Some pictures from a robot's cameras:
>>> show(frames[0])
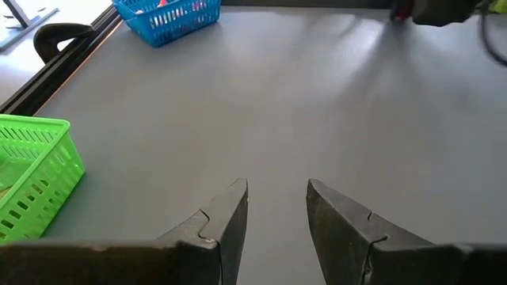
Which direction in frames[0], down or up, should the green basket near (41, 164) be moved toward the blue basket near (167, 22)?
up
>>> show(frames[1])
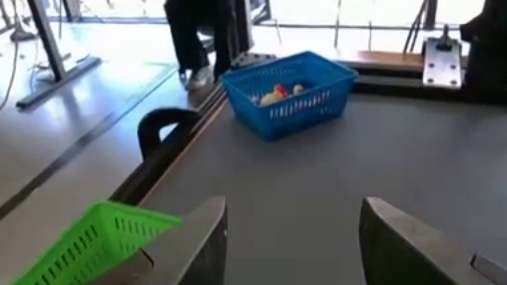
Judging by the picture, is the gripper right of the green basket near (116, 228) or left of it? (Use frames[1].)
right
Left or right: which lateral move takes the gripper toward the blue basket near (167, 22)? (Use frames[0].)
left
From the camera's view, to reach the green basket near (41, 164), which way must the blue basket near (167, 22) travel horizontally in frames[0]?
left
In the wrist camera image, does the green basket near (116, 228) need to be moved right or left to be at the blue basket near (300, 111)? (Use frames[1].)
right
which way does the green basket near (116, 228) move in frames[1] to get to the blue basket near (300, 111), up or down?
up
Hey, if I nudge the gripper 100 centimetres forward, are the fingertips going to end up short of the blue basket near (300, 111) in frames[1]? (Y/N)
N
